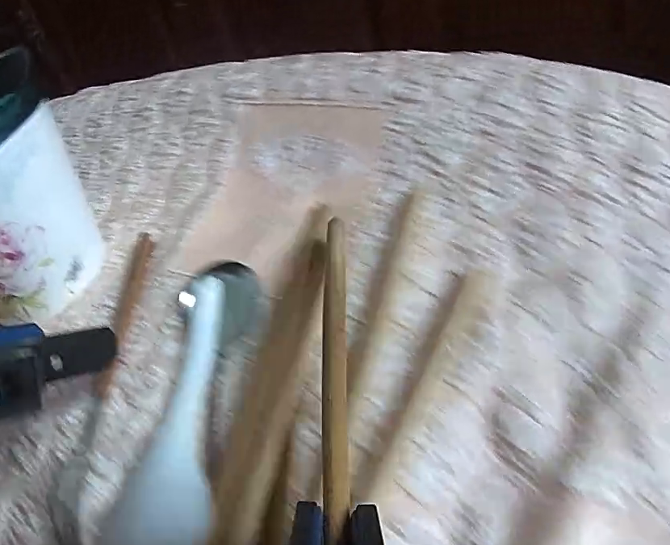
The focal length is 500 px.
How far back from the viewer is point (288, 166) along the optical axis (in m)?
0.321

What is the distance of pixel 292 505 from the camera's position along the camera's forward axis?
0.177 meters

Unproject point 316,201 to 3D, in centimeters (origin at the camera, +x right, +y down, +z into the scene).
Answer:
(-1.1, -4.3, 30.1)

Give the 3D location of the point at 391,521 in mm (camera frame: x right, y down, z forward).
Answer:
(21, 91, 167)

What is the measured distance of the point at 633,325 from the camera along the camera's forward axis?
0.677 feet

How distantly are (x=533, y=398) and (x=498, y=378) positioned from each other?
0.018 metres

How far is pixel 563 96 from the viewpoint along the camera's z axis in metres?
0.267

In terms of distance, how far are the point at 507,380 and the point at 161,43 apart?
100.2cm

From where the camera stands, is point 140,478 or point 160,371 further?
point 160,371

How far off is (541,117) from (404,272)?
129mm

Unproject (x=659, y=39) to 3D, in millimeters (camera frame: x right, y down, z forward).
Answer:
(518, -419, 625)

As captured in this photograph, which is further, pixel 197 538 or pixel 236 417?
pixel 236 417

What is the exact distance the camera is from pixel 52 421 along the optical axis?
234 mm

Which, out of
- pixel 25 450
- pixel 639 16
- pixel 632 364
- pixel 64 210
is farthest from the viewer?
pixel 639 16

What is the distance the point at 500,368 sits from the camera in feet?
0.675

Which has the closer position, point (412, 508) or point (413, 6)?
point (412, 508)

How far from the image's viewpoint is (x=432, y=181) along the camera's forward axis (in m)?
0.282

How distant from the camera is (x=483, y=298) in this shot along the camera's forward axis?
0.234 m

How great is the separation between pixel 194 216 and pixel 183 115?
0.326ft

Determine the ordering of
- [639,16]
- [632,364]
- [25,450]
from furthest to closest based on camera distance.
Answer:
[639,16] > [25,450] > [632,364]

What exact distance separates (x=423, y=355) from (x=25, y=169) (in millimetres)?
229

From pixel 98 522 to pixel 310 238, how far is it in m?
0.186

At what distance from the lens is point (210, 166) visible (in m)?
0.345
